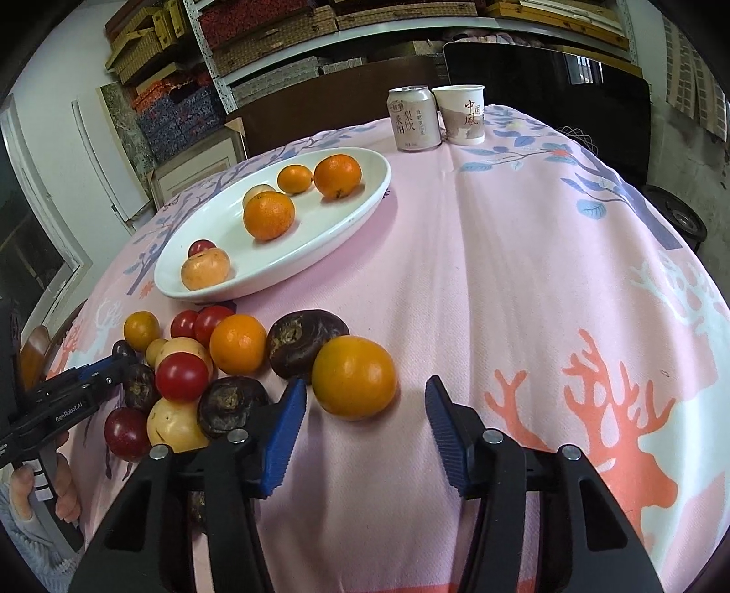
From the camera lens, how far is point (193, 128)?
3.231 feet

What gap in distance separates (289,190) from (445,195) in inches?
6.81

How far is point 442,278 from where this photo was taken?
170 mm

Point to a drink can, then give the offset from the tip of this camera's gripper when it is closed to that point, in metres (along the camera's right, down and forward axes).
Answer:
(413, 119), offset (0.058, -0.281, 0.165)

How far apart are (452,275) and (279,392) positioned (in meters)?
0.12

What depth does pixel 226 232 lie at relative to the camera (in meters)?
0.29

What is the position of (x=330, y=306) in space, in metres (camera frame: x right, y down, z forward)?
(-0.024, -0.003, 0.180)

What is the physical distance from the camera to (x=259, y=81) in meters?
0.83

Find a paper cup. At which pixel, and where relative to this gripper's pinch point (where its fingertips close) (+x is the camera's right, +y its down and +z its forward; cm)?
[463, 114], offset (12.4, -29.0, 15.2)

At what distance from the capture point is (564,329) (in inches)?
4.66

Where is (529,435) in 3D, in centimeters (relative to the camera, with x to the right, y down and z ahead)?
(6.8, 5.2, 9.5)

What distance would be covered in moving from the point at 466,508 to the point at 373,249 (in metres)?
0.18

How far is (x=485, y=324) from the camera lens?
0.455 ft

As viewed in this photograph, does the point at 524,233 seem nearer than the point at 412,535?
No

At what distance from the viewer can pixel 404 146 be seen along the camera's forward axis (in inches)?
13.05

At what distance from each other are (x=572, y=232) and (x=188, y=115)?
1.59 m

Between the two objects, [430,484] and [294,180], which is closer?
[430,484]

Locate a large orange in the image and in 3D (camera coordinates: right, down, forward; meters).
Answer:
[353,377], at (-0.005, 0.026, 0.110)

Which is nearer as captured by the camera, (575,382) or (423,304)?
(575,382)

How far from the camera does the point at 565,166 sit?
8.13 inches
